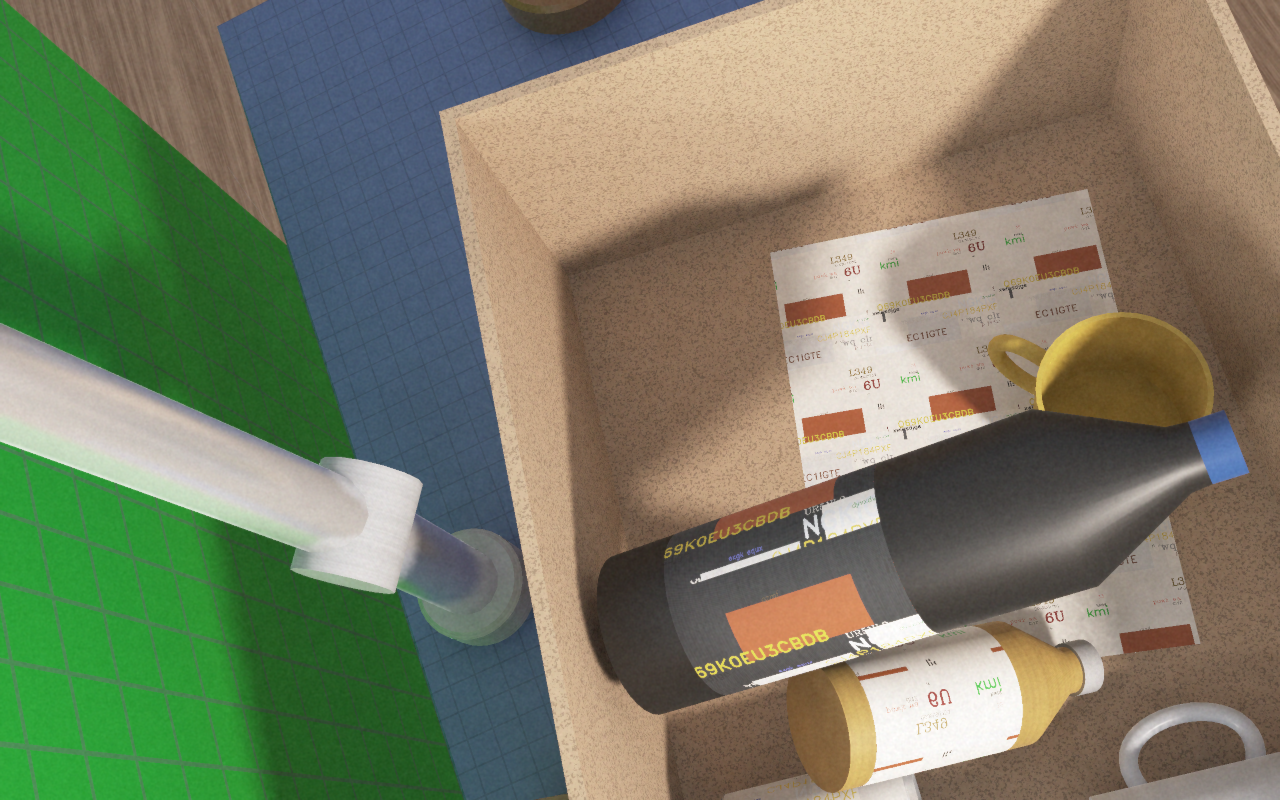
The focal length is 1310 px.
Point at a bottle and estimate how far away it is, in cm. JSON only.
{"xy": [933, 702], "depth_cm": 66.9}
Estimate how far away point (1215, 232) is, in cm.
73.0
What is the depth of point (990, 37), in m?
0.763
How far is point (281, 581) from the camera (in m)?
1.002
